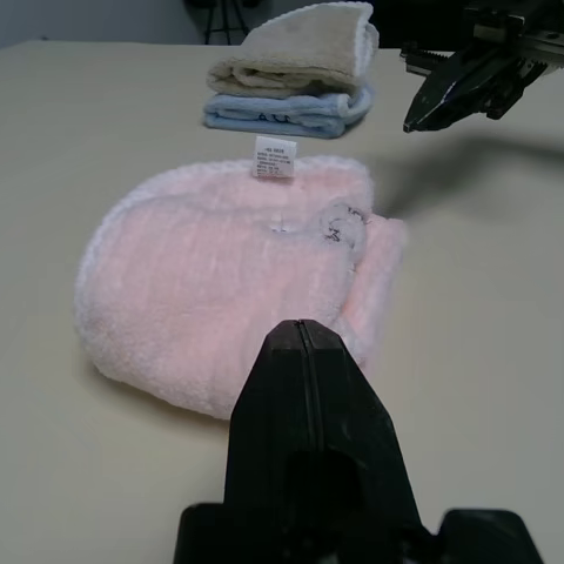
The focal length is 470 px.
Input: Based on the image, is the small white label more than 5 cm across? Yes or no?
Output: no
Input: The small white label won't move. To reach it, does the pink towel at (212, 253) go up or down in the image?
Output: up
